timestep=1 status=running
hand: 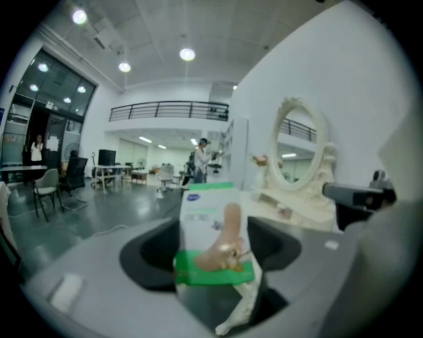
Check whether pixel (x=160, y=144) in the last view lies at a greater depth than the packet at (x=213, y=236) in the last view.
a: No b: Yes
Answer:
b
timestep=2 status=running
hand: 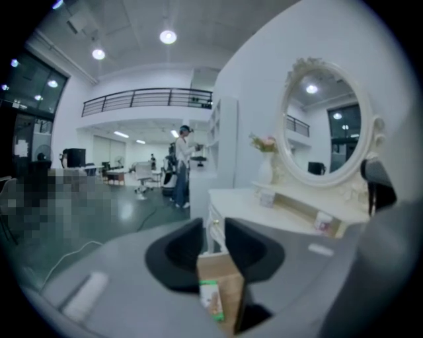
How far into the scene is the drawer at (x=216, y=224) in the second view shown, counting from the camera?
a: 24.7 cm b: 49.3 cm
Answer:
b
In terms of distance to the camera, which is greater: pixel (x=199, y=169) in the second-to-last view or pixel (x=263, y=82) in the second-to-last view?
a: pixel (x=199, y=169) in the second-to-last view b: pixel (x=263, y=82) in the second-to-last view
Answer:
a
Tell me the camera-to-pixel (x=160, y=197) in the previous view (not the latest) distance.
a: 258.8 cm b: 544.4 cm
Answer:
a
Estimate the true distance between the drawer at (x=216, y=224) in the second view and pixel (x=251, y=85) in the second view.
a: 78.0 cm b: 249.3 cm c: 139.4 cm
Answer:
c
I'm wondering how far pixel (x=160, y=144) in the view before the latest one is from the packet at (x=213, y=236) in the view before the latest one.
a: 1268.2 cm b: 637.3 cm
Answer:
b
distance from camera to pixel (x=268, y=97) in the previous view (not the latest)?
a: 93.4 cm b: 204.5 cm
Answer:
a
